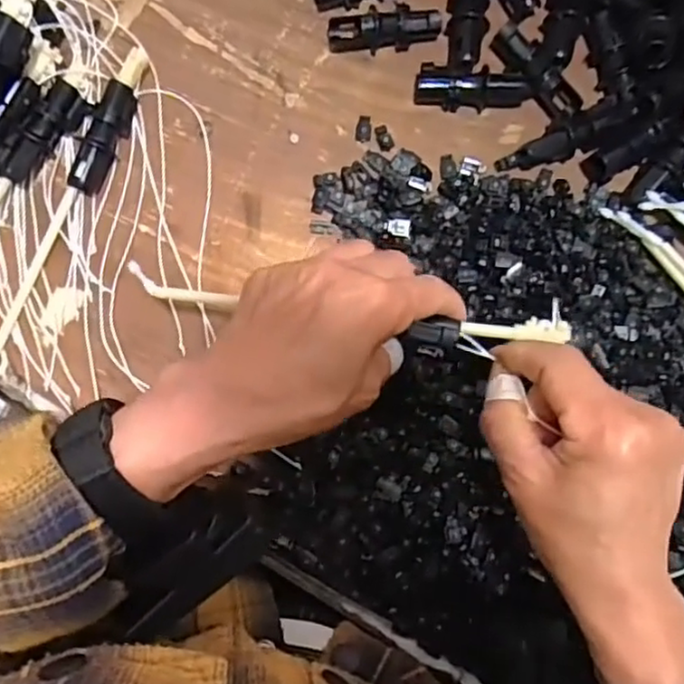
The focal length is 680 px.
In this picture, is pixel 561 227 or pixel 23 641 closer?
pixel 23 641

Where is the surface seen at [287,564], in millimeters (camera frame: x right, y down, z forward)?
(-31, 125, 386)

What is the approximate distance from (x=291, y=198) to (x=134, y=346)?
0.129m

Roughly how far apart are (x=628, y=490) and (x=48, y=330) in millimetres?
321

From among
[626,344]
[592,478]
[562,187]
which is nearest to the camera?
[592,478]

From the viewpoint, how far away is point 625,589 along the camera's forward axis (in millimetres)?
263

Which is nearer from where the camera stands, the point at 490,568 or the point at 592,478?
the point at 592,478

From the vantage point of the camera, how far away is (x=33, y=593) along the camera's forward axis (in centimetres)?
24.5

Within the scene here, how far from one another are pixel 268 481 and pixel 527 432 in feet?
0.538

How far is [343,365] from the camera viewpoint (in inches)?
10.89

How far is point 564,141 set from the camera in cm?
40.7

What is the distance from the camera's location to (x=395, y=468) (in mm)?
390

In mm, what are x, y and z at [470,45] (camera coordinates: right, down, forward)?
(77, -178, 410)

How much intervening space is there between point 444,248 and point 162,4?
9.22 inches

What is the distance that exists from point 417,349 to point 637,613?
175 millimetres

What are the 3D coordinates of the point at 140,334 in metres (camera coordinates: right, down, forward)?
(-0.118, -0.005, 0.400)

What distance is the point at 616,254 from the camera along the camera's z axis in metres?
0.405

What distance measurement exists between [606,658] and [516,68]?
1.076ft

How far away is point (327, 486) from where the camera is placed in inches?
15.20

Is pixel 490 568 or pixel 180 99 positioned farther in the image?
pixel 180 99

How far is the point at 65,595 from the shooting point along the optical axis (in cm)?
24.8

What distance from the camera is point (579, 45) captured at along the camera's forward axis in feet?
1.403

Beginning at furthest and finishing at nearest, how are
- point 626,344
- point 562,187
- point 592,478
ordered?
point 562,187 → point 626,344 → point 592,478
